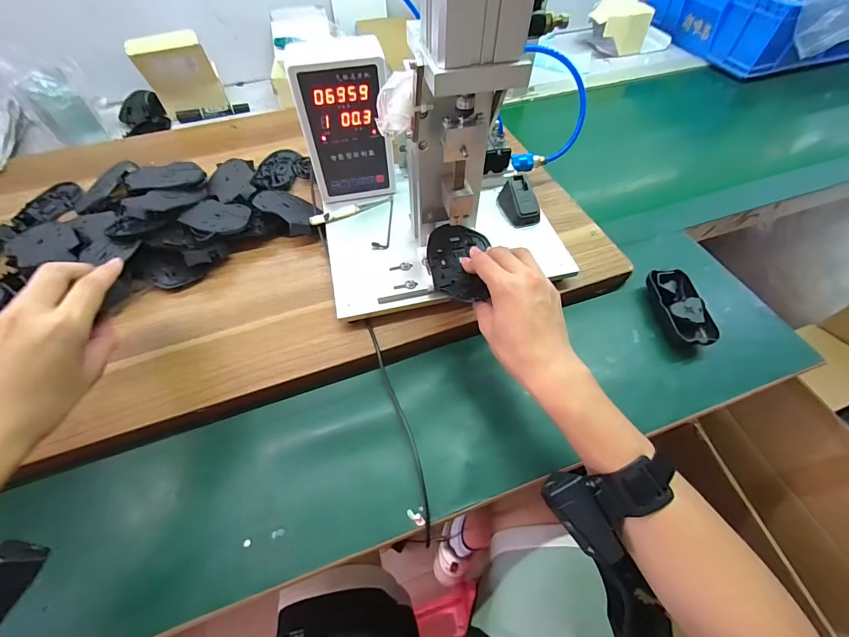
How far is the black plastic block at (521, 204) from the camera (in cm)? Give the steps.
Endpoints: (508, 177), (530, 225)
Real size: about 7.3 cm
Size in the image = sqrt((530 - 508)^2 + (225 - 177)^2) = 53 px
Focal length: about 370 px
Depth = focal length * real size / size in the image = 370 * 7.3 / 53 = 51.0 cm
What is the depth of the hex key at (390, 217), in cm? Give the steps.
Endpoints: (393, 198), (372, 249)
Real size: about 7.6 cm
Size in the image = sqrt((393 - 372)^2 + (249 - 198)^2) = 55 px
Depth = focal length * real size / size in the image = 370 * 7.6 / 55 = 51.1 cm
